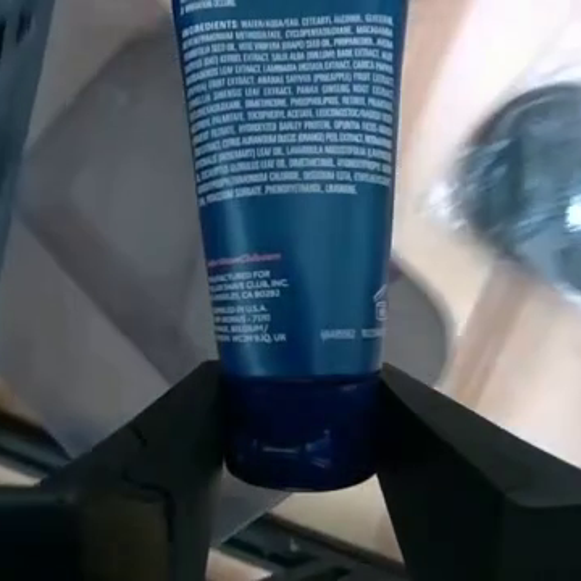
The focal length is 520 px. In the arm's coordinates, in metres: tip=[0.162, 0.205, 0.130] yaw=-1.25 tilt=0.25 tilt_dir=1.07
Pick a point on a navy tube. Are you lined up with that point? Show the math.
Navy tube: at (292, 226)
Where the gripper would land: (297, 383)
Offset right in the image ≈ 0.000 m
Offset up in the image ≈ 0.033 m
Image right, in the arm's axes = (cos(yaw), sin(yaw)) = (cos(-1.25), sin(-1.25)) = (0.315, -0.949)
Image up, in the arm's axes = (-sin(yaw), cos(yaw)) = (0.949, 0.315)
Move = offset right × image right + offset up × image up = 0.000 × (0.315, -0.949) + 0.033 × (0.949, 0.315) = (0.031, 0.010) m
New position = tip + move = (0.162, 0.205) + (0.031, 0.010) = (0.193, 0.215) m
Distance to move = √(0.031² + 0.010²) = 0.033 m
Lined up (within 0.02 m)? 0.033 ≥ 0.02, so no
